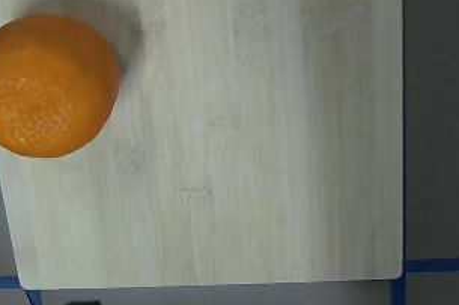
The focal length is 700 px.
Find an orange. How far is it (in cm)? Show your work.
Position in the image: (45, 77)
Endpoints: (20, 154), (66, 17)
Span in pixels = sqrt((66 - 20)^2 + (154 - 17)^2) = 145 px
Physical span: about 7.2 cm
Depth = focal length * physical span / span in pixels = 700 * 7.2 / 145 = 34.8 cm
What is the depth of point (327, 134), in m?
0.41
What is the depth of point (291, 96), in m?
0.41
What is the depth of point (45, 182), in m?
0.43
